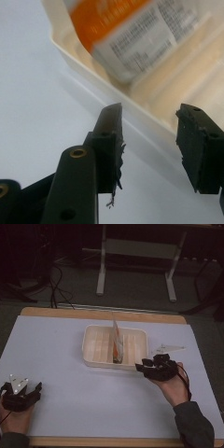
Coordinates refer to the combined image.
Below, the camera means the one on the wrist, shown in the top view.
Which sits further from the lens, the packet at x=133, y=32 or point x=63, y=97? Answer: Point x=63, y=97.
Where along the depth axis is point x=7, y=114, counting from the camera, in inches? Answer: Roughly 10.6 in.
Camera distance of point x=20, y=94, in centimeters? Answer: Roughly 28.4 cm.
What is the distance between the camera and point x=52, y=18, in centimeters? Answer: Roughly 25.5 cm.
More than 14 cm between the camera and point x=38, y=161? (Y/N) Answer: Y.
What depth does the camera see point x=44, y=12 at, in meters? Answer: Roughly 0.377 m.
